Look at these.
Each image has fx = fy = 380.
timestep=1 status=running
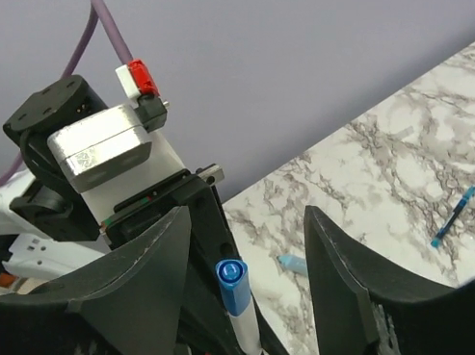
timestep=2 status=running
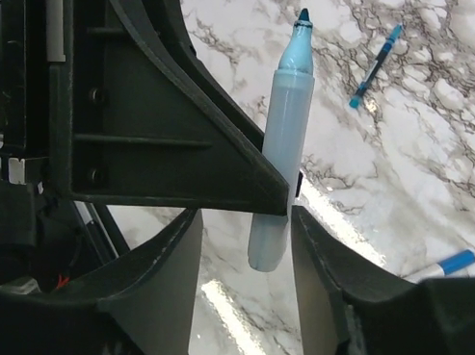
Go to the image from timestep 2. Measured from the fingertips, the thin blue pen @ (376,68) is 326 mm away.
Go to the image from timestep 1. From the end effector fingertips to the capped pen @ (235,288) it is 28 mm.
